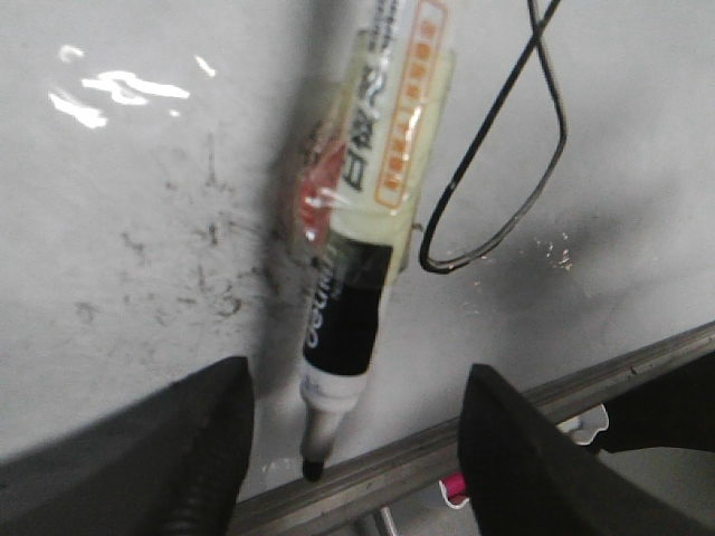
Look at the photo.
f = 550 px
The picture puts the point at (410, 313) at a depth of 15 cm.
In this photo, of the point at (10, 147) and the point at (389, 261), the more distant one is the point at (389, 261).
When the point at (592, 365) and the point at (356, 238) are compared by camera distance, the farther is the point at (592, 365).
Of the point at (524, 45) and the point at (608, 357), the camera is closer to the point at (524, 45).
